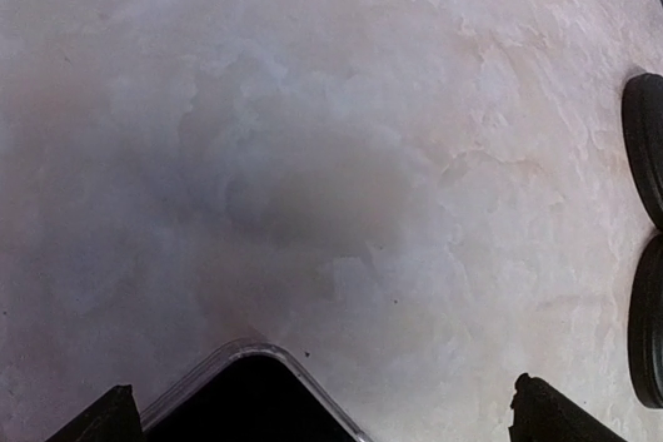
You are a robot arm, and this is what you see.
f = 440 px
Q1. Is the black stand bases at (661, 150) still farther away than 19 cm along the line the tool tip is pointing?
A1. no

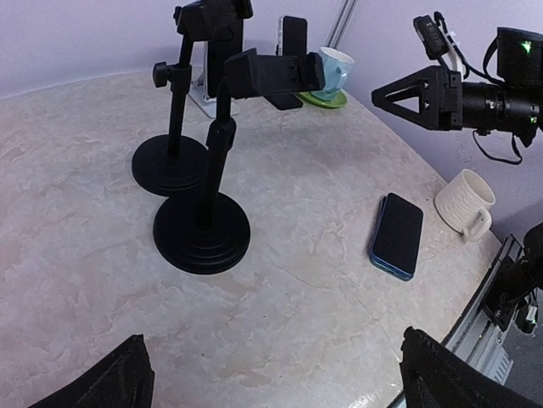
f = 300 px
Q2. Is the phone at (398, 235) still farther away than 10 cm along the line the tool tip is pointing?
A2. yes

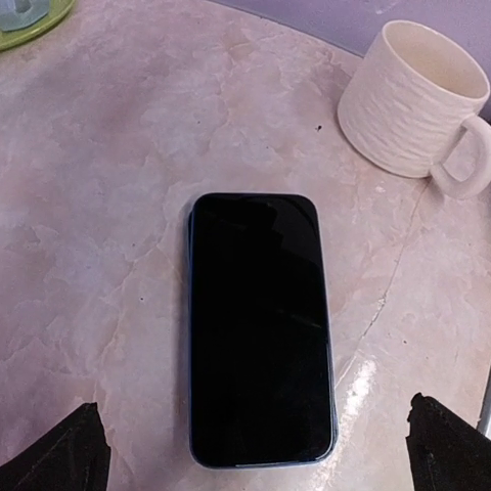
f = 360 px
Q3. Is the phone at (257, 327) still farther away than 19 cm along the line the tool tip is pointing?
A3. no

